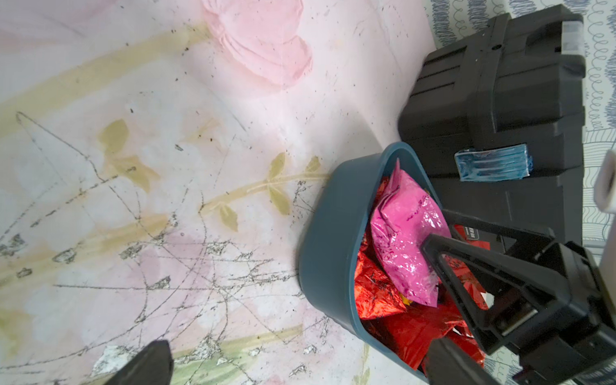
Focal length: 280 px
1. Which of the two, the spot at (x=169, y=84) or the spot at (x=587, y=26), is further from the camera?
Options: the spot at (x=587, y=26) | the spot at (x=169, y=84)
the spot at (x=587, y=26)
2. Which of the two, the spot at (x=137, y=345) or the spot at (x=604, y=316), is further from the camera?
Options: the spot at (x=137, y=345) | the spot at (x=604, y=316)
the spot at (x=604, y=316)
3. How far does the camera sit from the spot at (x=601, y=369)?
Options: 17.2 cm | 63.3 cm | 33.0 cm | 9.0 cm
17.2 cm
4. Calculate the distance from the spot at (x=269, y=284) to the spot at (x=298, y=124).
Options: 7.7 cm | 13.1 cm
13.1 cm
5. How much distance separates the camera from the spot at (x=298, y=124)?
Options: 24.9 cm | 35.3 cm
24.9 cm
